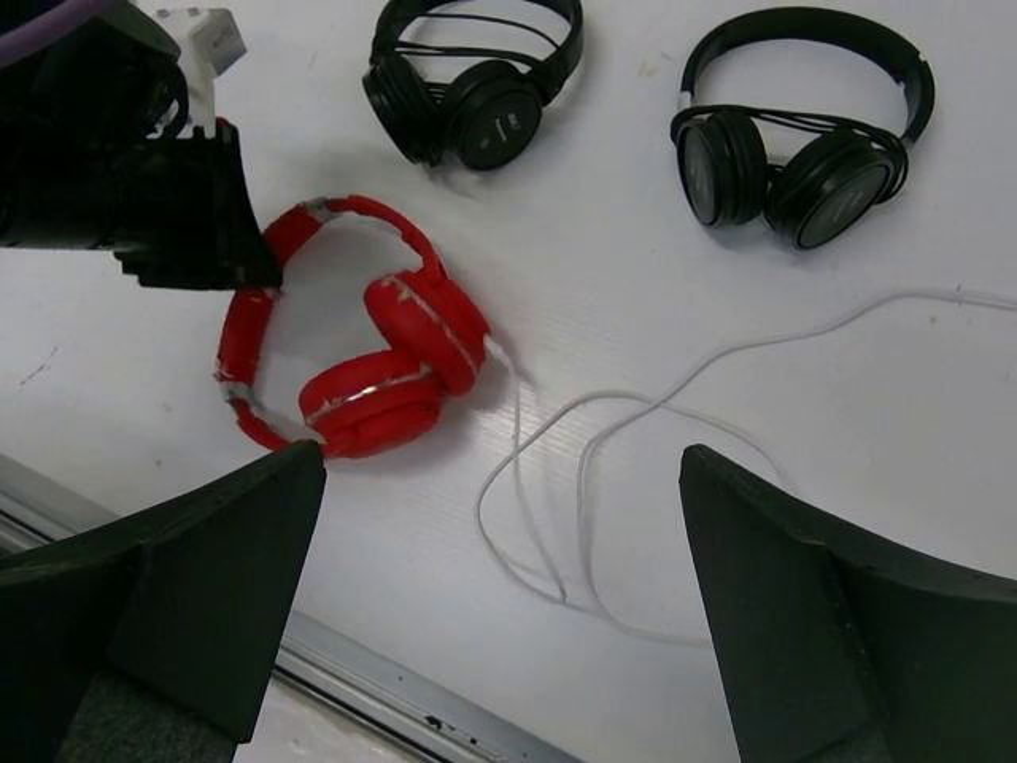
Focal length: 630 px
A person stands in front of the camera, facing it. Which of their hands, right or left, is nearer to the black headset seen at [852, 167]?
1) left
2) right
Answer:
1
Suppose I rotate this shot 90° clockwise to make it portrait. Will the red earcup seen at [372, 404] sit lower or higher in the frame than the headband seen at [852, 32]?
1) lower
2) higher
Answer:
2
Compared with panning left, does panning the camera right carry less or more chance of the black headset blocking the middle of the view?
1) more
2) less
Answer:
1
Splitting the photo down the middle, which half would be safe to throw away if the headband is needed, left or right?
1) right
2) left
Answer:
2
